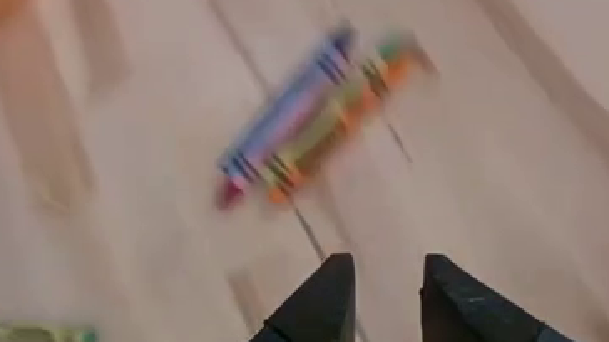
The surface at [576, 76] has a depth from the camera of 22 centimeters.
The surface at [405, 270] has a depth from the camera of 22 centimeters.
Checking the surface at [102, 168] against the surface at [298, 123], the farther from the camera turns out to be the surface at [102, 168].
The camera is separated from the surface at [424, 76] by 24 centimeters.
